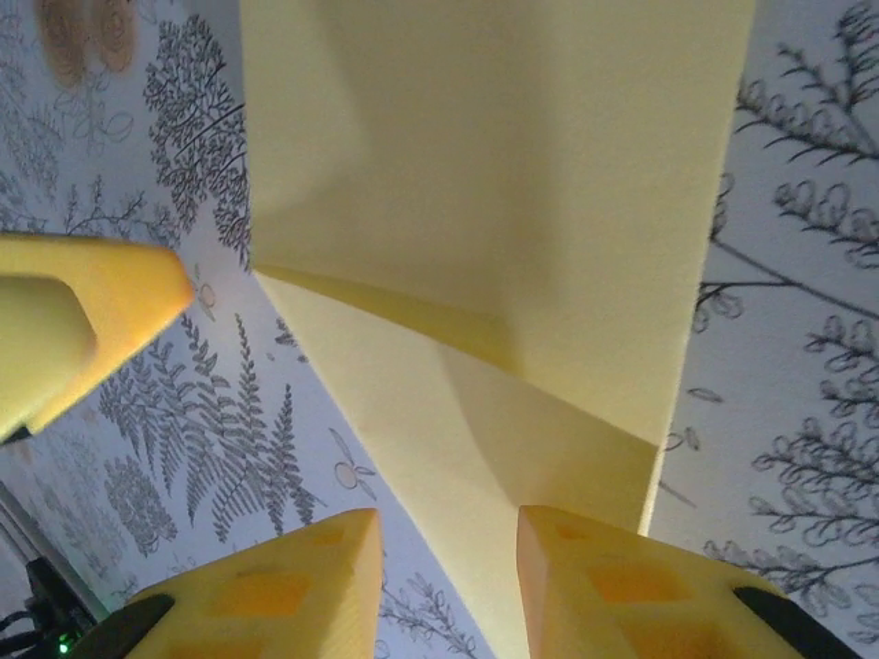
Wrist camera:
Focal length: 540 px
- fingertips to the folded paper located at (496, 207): 5.8 cm
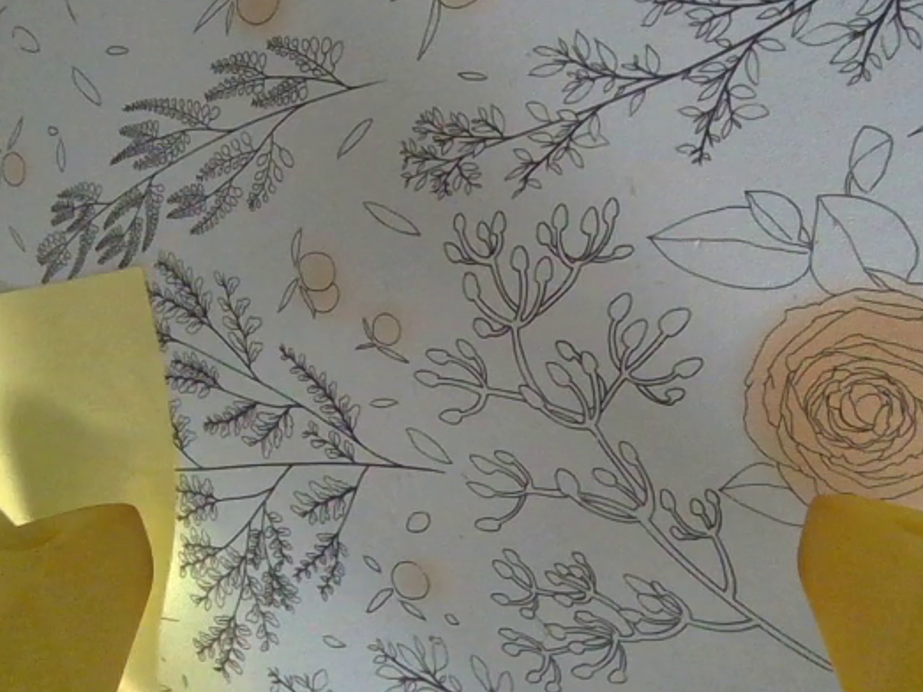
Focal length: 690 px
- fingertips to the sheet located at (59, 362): 14.3 cm
